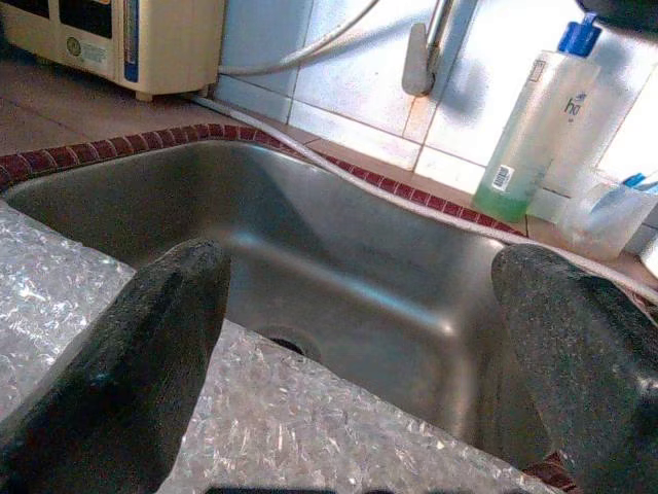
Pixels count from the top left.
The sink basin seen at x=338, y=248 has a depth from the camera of 52.1cm.
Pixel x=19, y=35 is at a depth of 48.9cm.
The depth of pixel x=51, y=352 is 13.0cm.
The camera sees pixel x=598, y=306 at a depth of 6.9cm.
